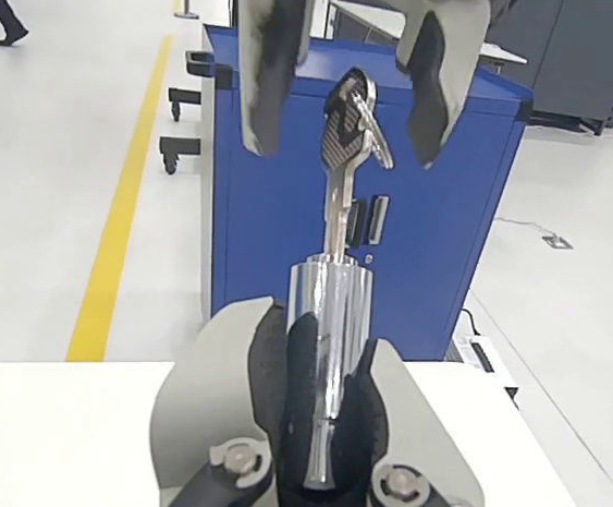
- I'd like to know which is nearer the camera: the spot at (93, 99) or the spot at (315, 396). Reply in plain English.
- When the spot at (93, 99) and the spot at (315, 396) are compared by distance to the camera, the closer is the spot at (315, 396).
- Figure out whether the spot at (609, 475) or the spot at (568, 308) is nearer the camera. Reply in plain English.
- Between the spot at (568, 308) and the spot at (609, 475), the one more in the foreground is the spot at (609, 475).
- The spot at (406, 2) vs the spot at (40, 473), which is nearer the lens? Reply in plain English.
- Comparing the spot at (406, 2) and the spot at (40, 473), the smaller distance from the camera belongs to the spot at (406, 2).
